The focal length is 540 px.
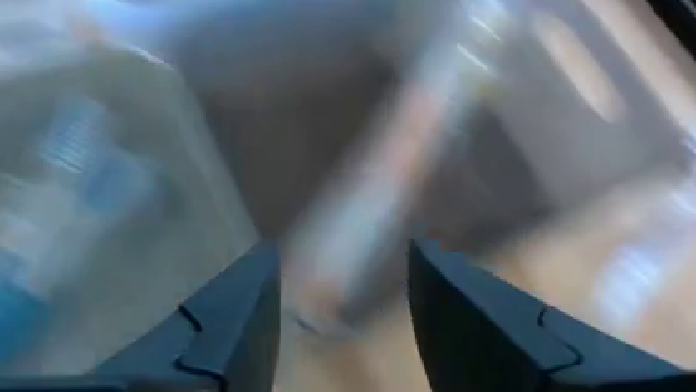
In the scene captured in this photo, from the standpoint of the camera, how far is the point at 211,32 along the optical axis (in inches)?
8.60

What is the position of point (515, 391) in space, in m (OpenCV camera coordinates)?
(0.020, 0.023, 0.067)

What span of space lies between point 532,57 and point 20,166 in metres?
0.246

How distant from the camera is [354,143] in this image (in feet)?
0.965

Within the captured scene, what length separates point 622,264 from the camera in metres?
0.312

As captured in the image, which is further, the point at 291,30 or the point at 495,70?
the point at 495,70

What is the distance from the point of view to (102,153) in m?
0.204

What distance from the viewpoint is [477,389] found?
0.077 meters

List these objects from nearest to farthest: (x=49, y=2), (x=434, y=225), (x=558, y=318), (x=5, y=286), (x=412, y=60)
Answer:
(x=558, y=318)
(x=5, y=286)
(x=49, y=2)
(x=434, y=225)
(x=412, y=60)

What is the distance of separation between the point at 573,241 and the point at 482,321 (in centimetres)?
25.8

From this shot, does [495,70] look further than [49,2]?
Yes

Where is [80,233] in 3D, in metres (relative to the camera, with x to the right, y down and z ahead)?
(-0.105, 0.015, 0.204)

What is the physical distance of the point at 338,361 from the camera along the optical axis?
0.251m

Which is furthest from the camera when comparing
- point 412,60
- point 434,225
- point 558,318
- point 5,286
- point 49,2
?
point 412,60

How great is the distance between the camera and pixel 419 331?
100 mm

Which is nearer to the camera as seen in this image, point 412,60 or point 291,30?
point 291,30

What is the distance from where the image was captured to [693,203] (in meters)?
0.336

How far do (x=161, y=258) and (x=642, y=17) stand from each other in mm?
370

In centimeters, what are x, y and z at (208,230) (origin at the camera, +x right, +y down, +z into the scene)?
(-5.6, 1.3, 21.2)

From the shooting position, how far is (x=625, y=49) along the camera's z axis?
38.2 centimetres

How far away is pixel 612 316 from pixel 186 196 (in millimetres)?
220

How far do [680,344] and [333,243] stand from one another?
208 mm

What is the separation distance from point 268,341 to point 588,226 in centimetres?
27.2
